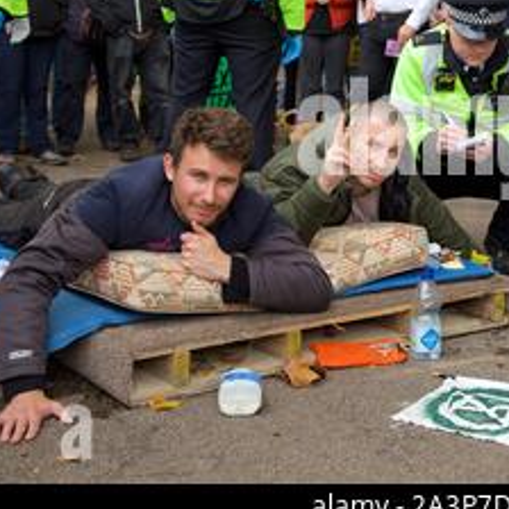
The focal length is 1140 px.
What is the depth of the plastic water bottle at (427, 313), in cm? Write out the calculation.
Edges: (425, 277), (425, 359)
Physical span ~ 30.1 cm
Apparent span = 359 - 277 = 82 px
Depth = focal length * physical span / apparent span = 1140 * 30.1 / 82 = 418.5 cm
